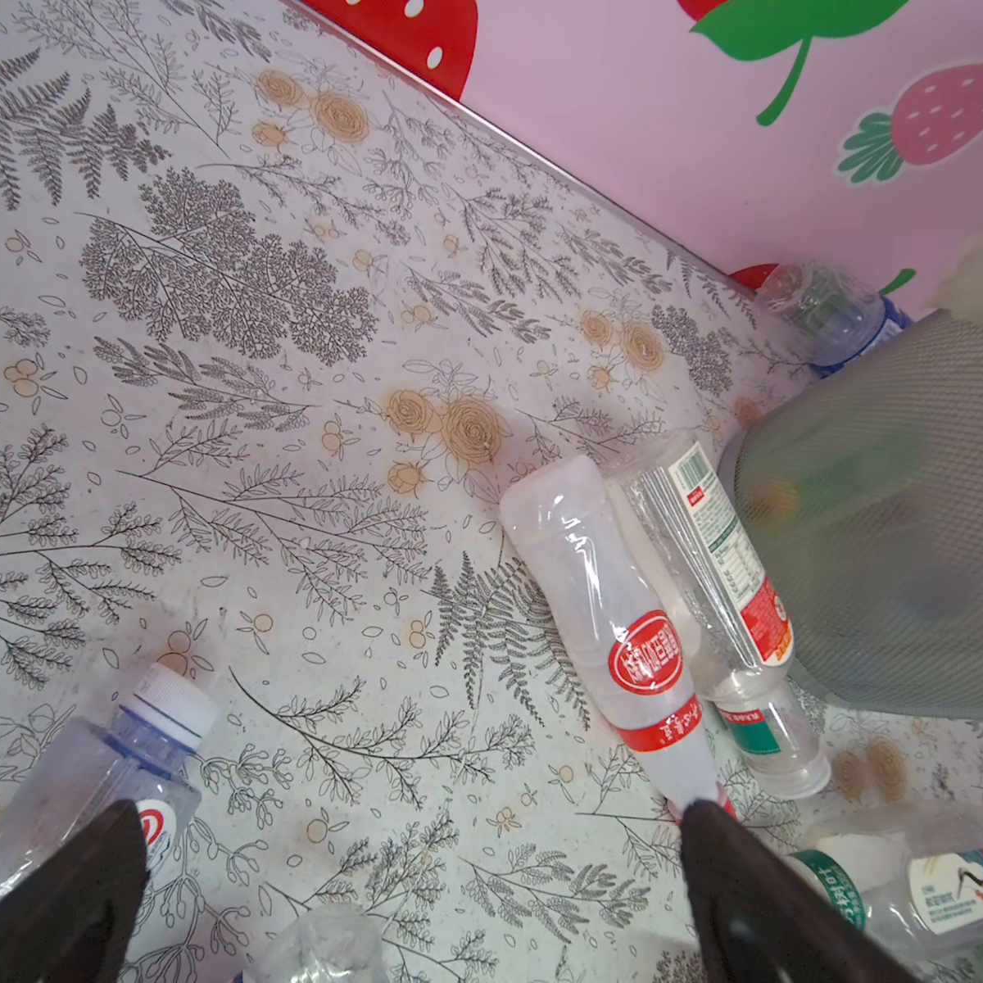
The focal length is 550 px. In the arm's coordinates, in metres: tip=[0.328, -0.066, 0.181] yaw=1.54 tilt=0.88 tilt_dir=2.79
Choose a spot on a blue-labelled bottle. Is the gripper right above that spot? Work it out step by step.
Blue-labelled bottle: at (98, 766)
Where the gripper would land: (272, 776)
Error right in the picture ≈ -0.064 m
Error up in the picture ≈ 0.008 m
Picture right, in the arm's axes = (cos(yaw), sin(yaw)) = (cos(1.54), sin(1.54)) = (0.031, 1.000)
Picture up, in the arm's axes = (-sin(yaw), cos(yaw)) = (-1.000, 0.031)
Move = error right × picture right + error up × picture up = -0.064 × (0.031, 1.000) + 0.008 × (-1.000, 0.031) = (-0.010, -0.064) m
New position = tip + move = (0.328, -0.066) + (-0.010, -0.064) = (0.318, -0.130) m
Distance to move = √((-0.010)² + (-0.064)²) = 0.065 m
Lined up (within 0.02 m)? 0.065 ≥ 0.02, so no
